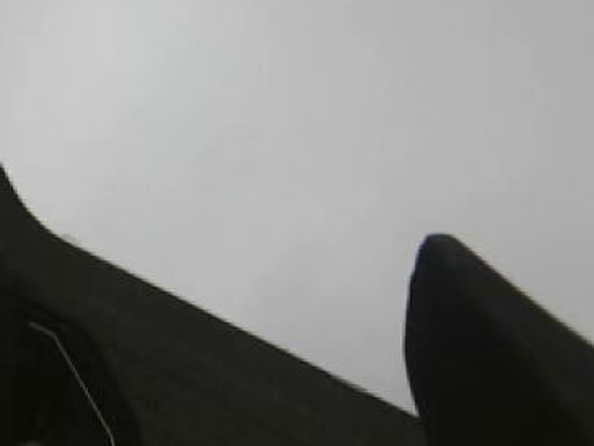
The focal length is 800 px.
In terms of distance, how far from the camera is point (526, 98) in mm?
315

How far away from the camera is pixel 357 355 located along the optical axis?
0.296 meters

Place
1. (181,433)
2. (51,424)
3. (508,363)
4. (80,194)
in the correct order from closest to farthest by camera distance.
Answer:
(508,363)
(80,194)
(51,424)
(181,433)

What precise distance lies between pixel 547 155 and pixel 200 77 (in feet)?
0.443

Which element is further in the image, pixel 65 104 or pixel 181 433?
pixel 181 433

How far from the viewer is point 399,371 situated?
0.977 ft

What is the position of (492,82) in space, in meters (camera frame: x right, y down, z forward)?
(0.075, -0.055, 0.314)

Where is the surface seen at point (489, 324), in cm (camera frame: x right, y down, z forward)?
(2.2, 1.2, 9.7)

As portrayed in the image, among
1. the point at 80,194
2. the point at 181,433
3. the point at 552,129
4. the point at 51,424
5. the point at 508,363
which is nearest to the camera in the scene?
the point at 508,363

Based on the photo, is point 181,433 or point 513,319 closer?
point 513,319

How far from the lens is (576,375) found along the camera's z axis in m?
0.087

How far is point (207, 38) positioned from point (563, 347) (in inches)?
9.24

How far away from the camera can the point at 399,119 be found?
1.010ft

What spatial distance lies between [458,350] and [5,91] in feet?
0.766

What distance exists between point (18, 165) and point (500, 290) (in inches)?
8.87

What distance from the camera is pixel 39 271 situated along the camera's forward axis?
3.132ft

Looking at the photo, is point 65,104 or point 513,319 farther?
point 65,104

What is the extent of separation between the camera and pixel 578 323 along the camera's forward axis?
0.308 m

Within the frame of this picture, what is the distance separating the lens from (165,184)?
294 millimetres

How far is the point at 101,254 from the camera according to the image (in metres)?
0.288

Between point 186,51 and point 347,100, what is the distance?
0.065 metres

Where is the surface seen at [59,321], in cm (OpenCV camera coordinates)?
(-28.2, 11.7, 94.8)
